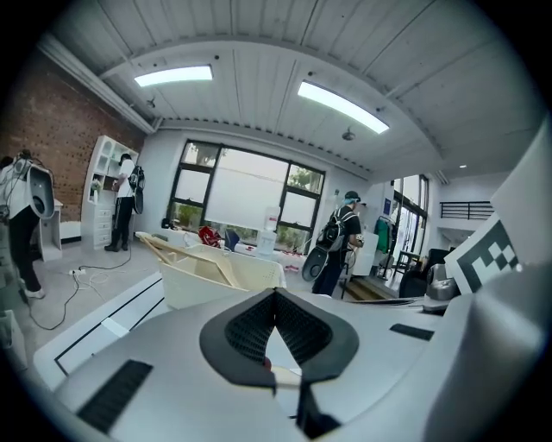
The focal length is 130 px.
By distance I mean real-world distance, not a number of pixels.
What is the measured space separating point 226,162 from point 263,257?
2.322 meters

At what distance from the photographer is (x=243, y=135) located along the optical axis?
248.0cm

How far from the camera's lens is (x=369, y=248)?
2.661 metres

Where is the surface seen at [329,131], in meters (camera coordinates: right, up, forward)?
(1.006, 1.701, 2.059)

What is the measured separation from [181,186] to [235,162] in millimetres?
1443

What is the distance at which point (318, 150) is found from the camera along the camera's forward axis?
8.885ft

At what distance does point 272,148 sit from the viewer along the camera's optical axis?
269.0 cm

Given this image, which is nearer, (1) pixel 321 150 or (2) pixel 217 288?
(2) pixel 217 288

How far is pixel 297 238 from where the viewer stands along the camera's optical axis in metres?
3.210

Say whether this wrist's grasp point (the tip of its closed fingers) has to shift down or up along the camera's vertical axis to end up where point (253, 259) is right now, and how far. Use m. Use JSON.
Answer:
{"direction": "down", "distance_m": 0.096}

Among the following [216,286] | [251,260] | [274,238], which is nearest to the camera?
[216,286]

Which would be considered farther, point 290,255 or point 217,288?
point 290,255

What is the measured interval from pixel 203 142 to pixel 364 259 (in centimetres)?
481.1

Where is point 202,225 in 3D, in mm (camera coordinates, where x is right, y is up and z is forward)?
(-1705, -77, 2832)

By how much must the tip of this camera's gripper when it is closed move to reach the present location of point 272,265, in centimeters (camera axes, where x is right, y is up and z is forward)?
(-2.0, -11.9, 39.8)

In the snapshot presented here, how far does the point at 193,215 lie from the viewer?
280.0 cm

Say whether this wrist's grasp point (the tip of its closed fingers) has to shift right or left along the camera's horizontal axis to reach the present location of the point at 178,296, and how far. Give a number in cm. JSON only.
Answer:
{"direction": "left", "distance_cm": 27.4}

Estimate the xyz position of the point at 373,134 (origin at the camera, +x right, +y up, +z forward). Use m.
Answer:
(1.698, 1.535, 1.701)

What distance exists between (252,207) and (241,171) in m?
0.901

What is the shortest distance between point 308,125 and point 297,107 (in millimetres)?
460

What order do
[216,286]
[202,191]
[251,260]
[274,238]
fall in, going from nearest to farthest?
[216,286] → [251,260] → [274,238] → [202,191]

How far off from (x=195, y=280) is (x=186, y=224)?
10.400ft

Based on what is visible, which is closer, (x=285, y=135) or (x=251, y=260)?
(x=251, y=260)

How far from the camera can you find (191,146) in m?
2.679

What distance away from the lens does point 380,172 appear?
8.702ft

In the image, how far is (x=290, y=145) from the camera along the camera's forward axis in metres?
2.609

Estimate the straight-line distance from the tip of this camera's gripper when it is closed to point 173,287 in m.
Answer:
0.357
